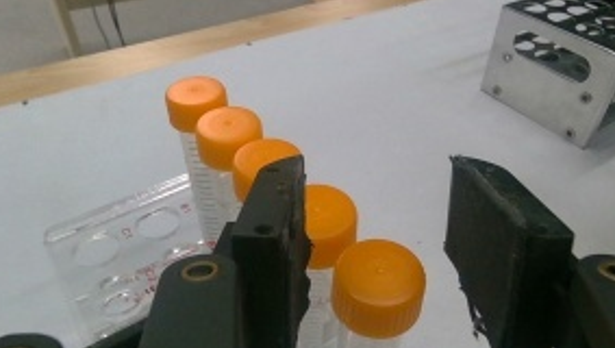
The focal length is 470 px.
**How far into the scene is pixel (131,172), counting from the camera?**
32.0 cm.

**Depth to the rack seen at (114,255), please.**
17.5 cm.

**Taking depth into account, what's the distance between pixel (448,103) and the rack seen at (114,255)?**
29.5 cm.

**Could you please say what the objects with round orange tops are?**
They appear to be clear plastic lab tubes with orange screw caps.

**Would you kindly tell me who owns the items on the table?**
I'm sorry, but the photo can't show who owns them.

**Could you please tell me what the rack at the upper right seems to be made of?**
Shiny metal

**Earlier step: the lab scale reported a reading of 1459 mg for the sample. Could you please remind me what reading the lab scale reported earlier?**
1459 mg

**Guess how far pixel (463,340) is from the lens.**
22.2 cm.

